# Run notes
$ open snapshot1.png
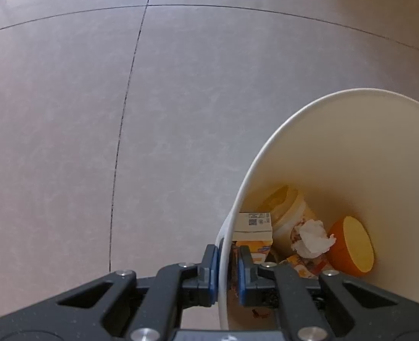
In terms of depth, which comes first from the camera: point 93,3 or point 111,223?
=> point 111,223
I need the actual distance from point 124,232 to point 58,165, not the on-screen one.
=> 13.6 cm
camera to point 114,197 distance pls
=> 35.0 cm
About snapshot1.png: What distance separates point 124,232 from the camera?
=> 34.1 cm
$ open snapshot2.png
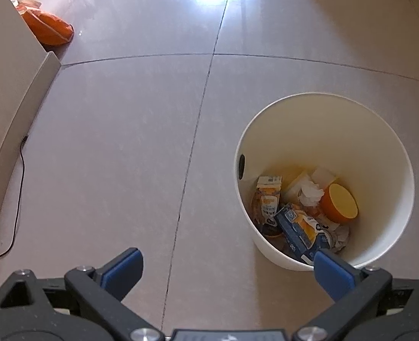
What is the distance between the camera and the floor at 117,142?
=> 61.6 cm
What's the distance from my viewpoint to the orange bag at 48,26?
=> 67.6 cm
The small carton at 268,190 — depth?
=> 43.5 cm
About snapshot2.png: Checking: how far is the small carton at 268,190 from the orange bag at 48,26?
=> 79.4 cm
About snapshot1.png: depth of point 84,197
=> 34.9 cm
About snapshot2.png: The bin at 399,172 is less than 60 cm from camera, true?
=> yes
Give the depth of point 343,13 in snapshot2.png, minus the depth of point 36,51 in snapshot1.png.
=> 30.9 cm
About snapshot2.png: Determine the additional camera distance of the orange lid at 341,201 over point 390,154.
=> 10.2 cm
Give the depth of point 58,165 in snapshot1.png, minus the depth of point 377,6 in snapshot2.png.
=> -35.7 cm
